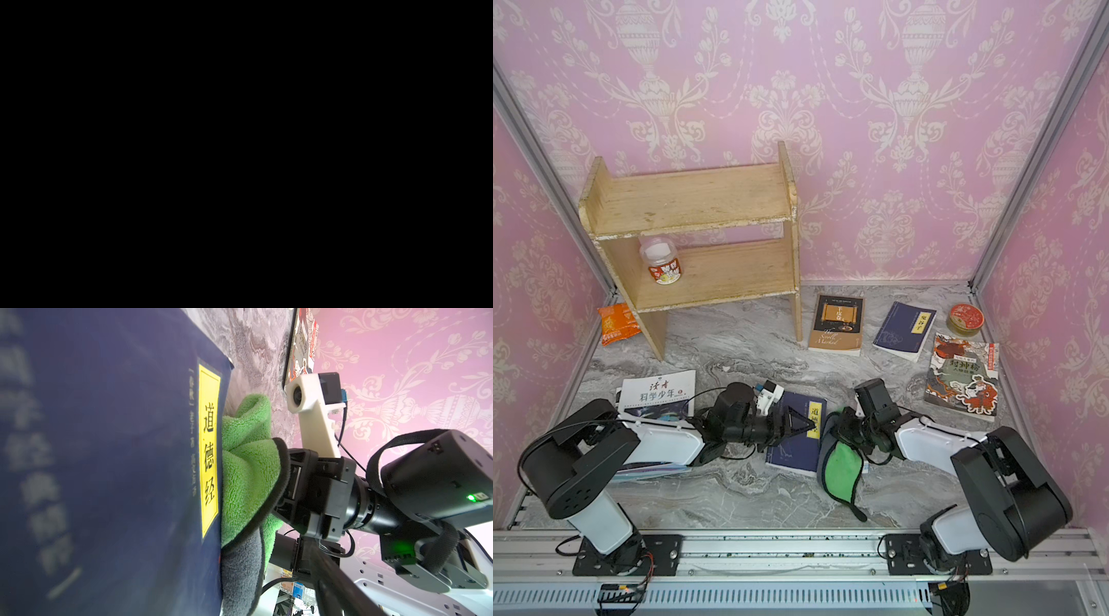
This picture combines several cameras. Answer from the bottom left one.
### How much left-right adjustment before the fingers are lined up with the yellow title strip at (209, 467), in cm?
Left: 2 centimetres.

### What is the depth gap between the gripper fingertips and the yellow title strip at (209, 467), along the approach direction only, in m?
0.04 metres.

